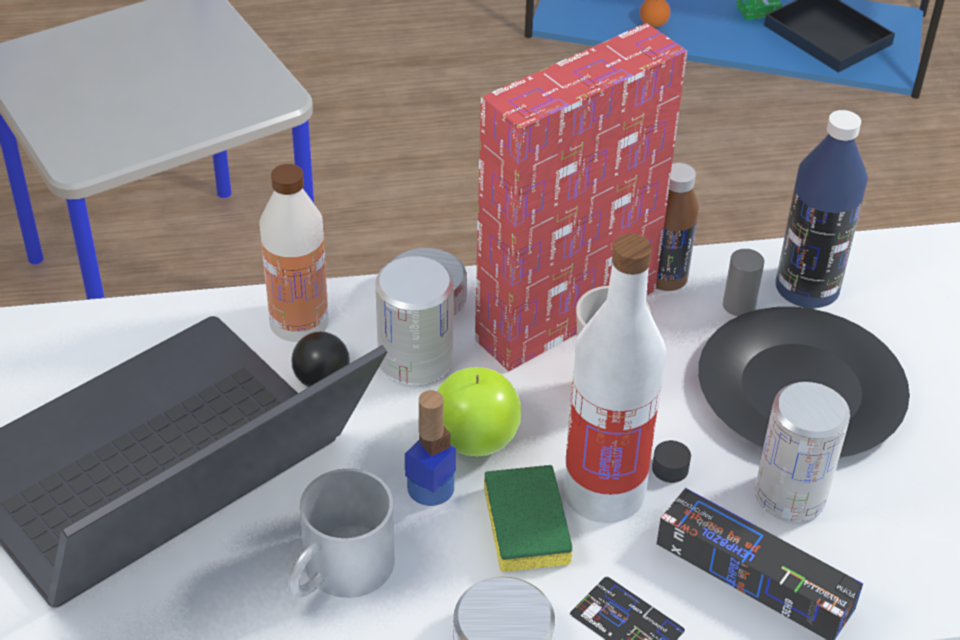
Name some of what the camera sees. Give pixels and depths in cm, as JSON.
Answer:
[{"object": "cube", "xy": [429, 466], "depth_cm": 140.9}, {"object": "can", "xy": [801, 451], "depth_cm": 137.6}]

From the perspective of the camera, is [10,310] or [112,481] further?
[10,310]

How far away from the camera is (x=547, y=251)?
1494 mm

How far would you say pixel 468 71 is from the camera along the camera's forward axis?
3.396 metres

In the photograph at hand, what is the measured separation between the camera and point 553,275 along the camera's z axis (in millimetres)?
1524

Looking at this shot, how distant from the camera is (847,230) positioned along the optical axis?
1.580m

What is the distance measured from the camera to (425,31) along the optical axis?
11.481 feet

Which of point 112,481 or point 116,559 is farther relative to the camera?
point 112,481

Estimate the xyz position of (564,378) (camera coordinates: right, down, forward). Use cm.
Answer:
(8.3, 5.8, 156.9)

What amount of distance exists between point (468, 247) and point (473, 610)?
1.709 metres

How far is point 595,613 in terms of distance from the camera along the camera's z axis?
136.9 centimetres

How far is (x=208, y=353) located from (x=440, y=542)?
0.319m

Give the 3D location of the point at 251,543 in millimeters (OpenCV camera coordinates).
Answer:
(-203, 199, 1416)

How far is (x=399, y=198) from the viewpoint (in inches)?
121.72

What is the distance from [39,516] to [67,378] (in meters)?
0.181

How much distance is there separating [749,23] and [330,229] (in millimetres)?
1119

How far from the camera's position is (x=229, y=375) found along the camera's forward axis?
1.546m
